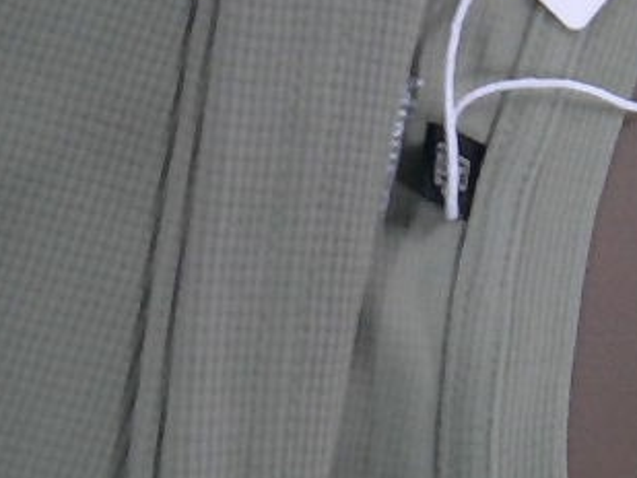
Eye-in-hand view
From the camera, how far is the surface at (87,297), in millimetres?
~154 mm.
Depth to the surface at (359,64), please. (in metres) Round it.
~0.17 m.
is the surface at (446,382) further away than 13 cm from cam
Yes.
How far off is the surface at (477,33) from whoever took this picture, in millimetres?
~181 mm.
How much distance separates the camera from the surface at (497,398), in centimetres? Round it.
~18 cm.
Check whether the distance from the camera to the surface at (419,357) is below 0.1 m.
No.
